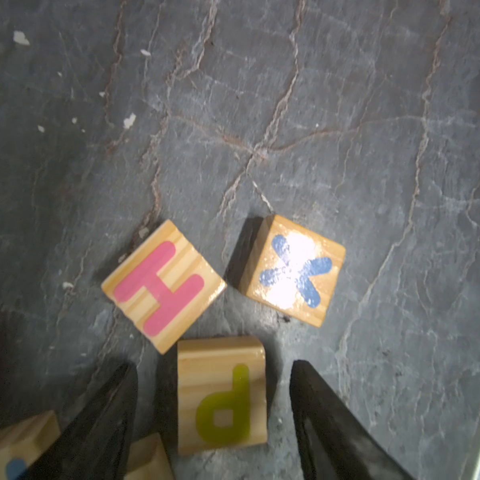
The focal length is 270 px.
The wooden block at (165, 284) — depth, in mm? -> 87 mm
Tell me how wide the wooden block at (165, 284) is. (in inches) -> 1.1 in
